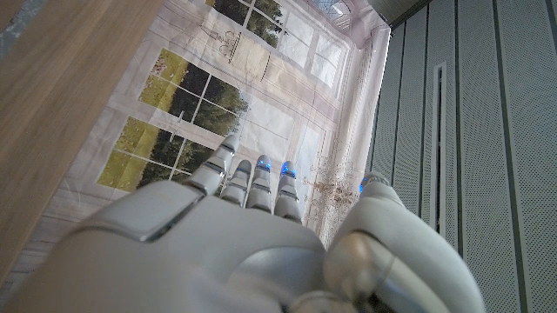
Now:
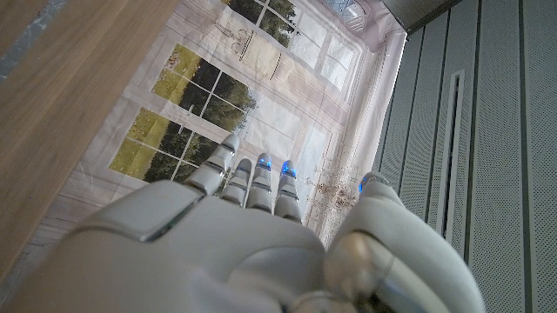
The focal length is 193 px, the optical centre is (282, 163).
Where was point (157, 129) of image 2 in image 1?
[146, 138]
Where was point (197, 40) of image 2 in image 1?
[183, 44]
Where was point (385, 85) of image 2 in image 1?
[374, 80]
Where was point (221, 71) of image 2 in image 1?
[210, 75]
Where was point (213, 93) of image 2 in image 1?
[203, 97]
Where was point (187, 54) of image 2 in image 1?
[174, 59]
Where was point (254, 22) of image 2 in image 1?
[241, 23]
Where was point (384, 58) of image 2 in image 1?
[371, 54]
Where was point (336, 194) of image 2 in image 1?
[333, 191]
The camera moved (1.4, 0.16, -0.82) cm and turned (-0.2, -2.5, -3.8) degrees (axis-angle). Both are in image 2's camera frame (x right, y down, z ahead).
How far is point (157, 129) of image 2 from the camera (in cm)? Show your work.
In image 1: (146, 138)
Lens distortion: small
Corrected for the turn = (146, 138) rotated by (0.2, 2.5, 3.8) degrees = (160, 130)
Disparity in x = 160 − 157 = 3 px, too small to triangulate
Depth ≈ 48.3 cm
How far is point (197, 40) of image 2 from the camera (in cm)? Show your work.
In image 1: (183, 44)
Lens distortion: small, but non-square pixels can throw off triangulation
Depth ≈ 54.4 cm
